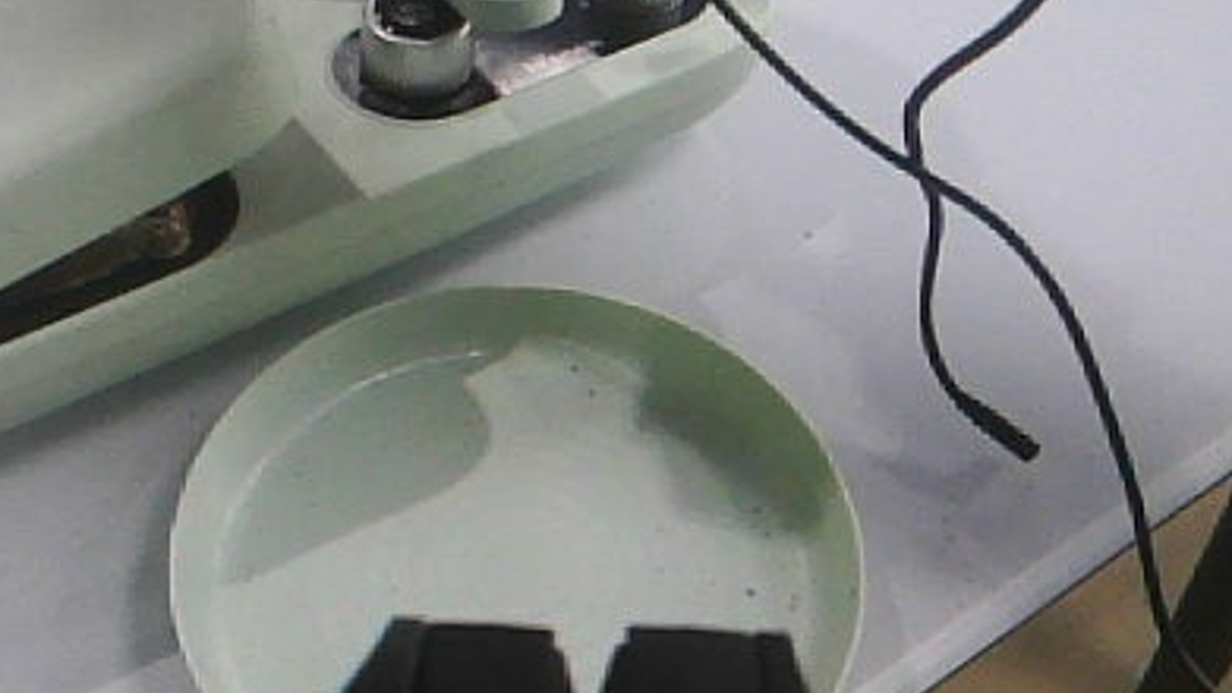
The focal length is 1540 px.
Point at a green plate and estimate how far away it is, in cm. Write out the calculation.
Position in the image: (559, 458)
Edges: (172, 548), (836, 473)
Size in pixels = √((836 − 172)² + (548 − 473)²) = 668 px
Real size ≈ 18.4 cm
Depth = focal length × real size ÷ size in pixels = 1540 × 18.4 ÷ 668 = 42.4 cm
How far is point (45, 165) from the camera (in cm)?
37.2
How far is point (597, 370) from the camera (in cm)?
47.6
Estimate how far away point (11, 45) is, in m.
0.39
